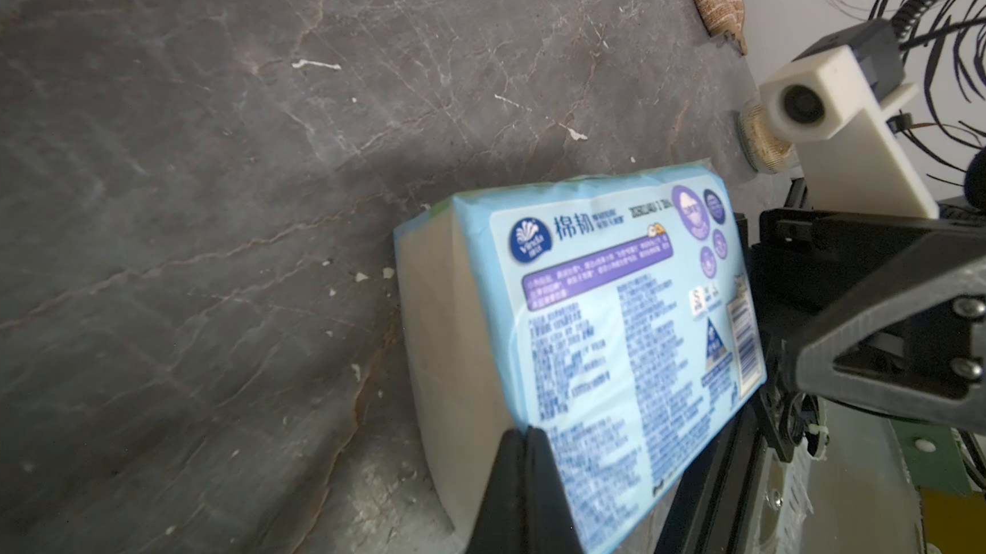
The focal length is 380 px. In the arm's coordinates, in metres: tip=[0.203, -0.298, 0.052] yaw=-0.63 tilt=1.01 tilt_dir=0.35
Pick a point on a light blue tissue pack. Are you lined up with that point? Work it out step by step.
Light blue tissue pack: pixel (606, 263)
Spot straight below the gripper: (473, 430)
Error right in the picture ≈ 0.022 m
Error up in the picture ≈ 0.045 m
Picture right, in the arm's axes = (cos(yaw), sin(yaw)) = (cos(-0.63), sin(-0.63)) = (0.808, -0.589)
Picture up, in the arm's axes = (-sin(yaw), cos(yaw)) = (0.589, 0.808)
Move = error right * picture right + error up * picture up = 0.022 * (0.808, -0.589) + 0.045 * (0.589, 0.808) = (0.044, 0.023) m
New position = tip + move = (0.203, -0.298) + (0.044, 0.023) = (0.247, -0.275) m
Distance to move = sqrt(0.044^2 + 0.023^2) = 0.050 m
Lined up (within 0.02 m)? 0.050 >= 0.02, so no
